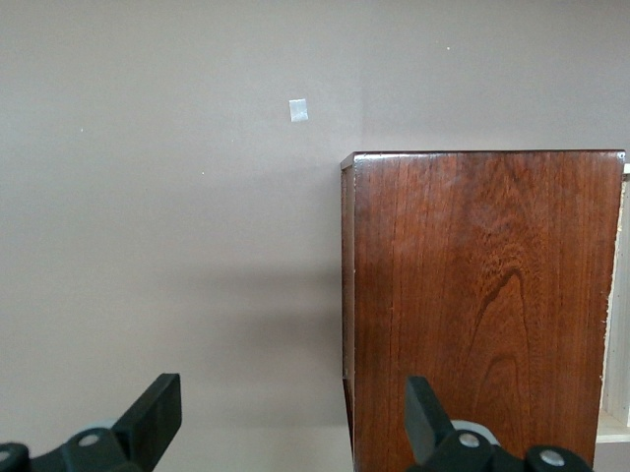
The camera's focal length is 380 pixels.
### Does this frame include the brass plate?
No.

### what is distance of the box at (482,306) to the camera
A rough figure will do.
About 0.38 meters.

